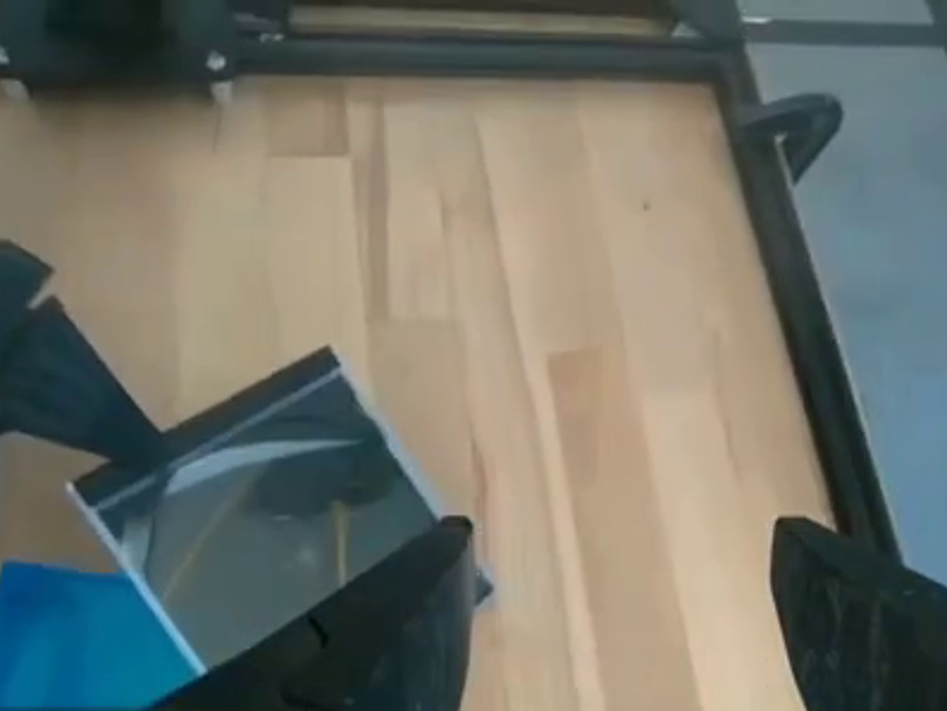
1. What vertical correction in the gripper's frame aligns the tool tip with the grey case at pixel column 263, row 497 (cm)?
9.0 down
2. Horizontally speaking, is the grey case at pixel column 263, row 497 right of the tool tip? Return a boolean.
false
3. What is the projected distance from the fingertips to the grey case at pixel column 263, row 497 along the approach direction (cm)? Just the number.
21.1
